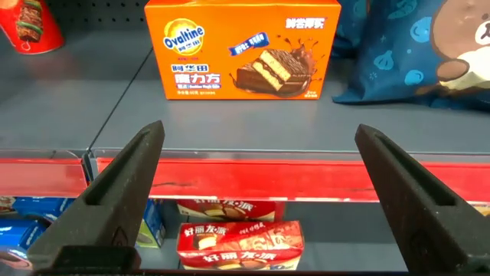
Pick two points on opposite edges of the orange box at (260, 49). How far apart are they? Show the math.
Physical span: about 17.7 cm
Opposite edges: (154, 49), (330, 49)
Span in pixels = 330 - 154 = 176 px
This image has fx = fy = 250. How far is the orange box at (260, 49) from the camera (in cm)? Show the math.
Distance from the camera = focal length * physical span / span in pixels = 250 * 17.7 / 176 = 25.1 cm
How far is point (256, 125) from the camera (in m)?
0.26
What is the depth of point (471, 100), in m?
0.27
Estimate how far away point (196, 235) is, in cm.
48.0
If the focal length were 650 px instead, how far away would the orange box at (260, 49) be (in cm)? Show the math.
Distance from the camera = focal length * physical span / span in pixels = 650 * 17.7 / 176 = 65.4 cm
